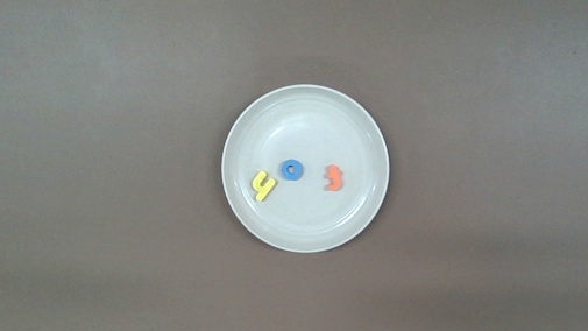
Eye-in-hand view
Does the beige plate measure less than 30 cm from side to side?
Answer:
yes
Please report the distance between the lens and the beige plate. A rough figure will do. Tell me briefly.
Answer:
I'd estimate 56 cm.
